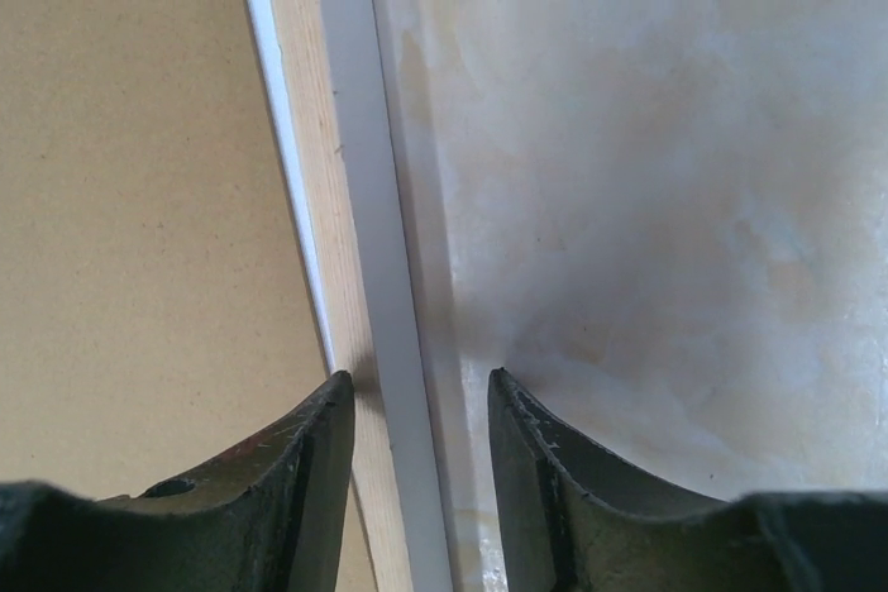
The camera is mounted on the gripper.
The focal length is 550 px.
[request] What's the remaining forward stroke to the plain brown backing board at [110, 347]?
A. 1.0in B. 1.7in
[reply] B. 1.7in
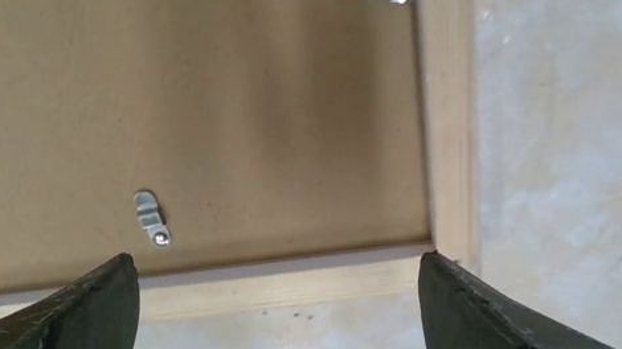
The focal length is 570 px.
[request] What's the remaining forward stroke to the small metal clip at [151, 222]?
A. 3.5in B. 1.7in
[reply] B. 1.7in
